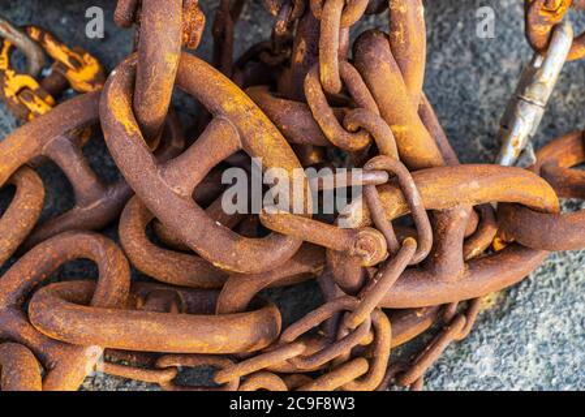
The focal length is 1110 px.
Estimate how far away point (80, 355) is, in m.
1.067
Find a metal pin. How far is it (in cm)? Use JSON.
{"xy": [532, 97], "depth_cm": 115.8}
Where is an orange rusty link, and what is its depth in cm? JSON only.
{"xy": [203, 157], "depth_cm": 105.6}
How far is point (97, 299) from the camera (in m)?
1.081
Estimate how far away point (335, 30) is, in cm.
101.4
